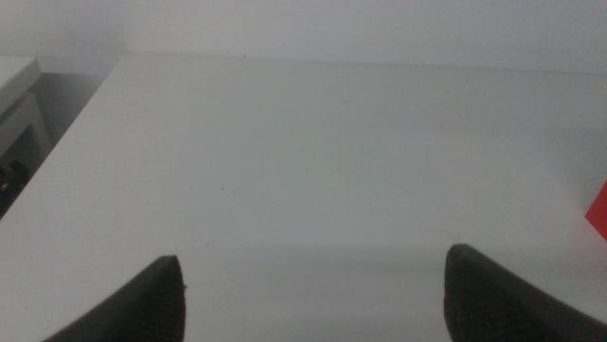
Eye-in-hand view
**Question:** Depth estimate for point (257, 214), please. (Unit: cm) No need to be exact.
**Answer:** Roughly 34 cm.

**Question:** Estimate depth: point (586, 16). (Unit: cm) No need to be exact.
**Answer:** Depth: 59 cm.

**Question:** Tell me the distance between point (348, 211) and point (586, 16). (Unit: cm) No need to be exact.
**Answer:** Roughly 49 cm.

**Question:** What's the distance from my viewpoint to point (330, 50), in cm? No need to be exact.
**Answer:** I'd estimate 59 cm.

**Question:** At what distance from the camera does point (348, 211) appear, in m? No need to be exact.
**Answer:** Around 0.34 m.

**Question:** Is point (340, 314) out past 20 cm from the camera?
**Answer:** Yes.

